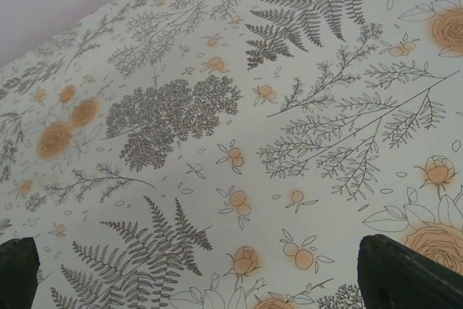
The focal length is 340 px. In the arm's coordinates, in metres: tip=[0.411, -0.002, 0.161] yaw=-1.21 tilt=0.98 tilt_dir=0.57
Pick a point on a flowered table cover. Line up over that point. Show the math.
Flowered table cover: at (268, 115)
Where the gripper would land: (269, 295)
Error right in the picture ~ 0.015 m
Error up in the picture ~ 0.131 m
Picture right, in the arm's axes = (cos(yaw), sin(yaw)) = (cos(-1.21), sin(-1.21)) = (0.353, -0.936)
Picture up, in the arm's axes = (-sin(yaw), cos(yaw)) = (0.936, 0.353)
Move = error right * picture right + error up * picture up = 0.015 * (0.353, -0.936) + 0.131 * (0.936, 0.353) = (0.128, 0.032) m
Target = tip + move = (0.411, -0.002) + (0.128, 0.032) = (0.539, 0.030) m
Length of the move = sqrt(0.128**2 + 0.032**2) = 0.132 m
Lined up to begin with (within 0.02 m)? 0.132 >= 0.02, so no
